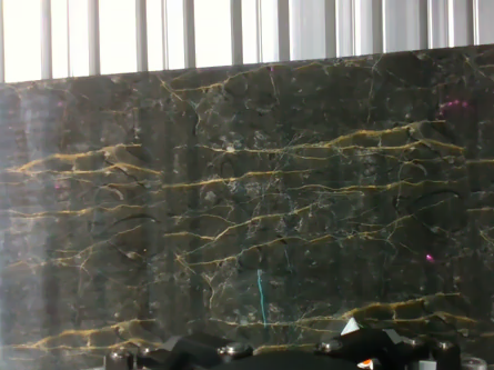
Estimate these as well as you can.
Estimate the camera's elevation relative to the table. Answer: 0.428 metres
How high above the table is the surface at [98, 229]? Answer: 0.000 metres
